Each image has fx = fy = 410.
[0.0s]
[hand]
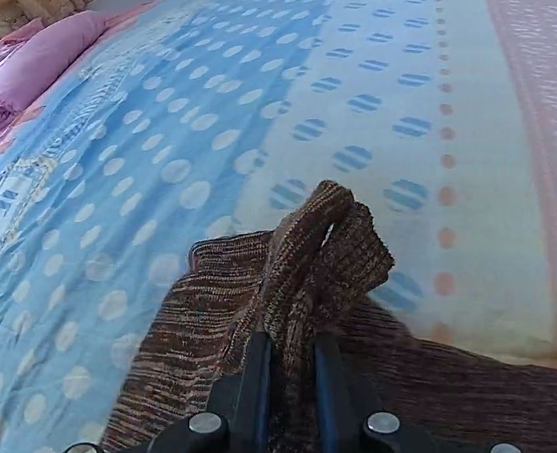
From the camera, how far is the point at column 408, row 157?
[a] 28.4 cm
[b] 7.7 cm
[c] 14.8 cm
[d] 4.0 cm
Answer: a
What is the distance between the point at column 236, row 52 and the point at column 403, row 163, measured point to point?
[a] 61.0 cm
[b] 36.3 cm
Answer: b
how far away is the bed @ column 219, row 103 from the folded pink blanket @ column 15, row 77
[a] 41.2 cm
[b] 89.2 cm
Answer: b
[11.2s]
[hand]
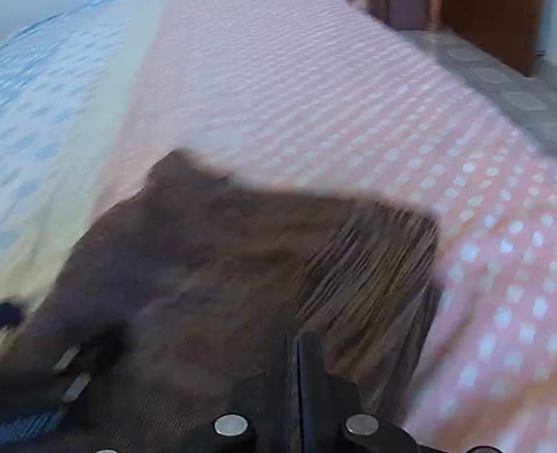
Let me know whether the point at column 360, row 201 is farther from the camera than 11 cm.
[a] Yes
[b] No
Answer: a
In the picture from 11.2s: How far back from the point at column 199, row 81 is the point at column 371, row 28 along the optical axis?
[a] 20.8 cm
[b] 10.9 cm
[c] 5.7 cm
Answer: b
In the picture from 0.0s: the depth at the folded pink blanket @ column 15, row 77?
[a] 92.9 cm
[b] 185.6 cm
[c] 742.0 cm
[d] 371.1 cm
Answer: a
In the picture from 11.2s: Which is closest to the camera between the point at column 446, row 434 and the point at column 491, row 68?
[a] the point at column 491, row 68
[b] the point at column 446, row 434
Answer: b
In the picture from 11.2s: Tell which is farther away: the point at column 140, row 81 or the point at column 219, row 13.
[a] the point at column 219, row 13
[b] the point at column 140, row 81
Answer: a
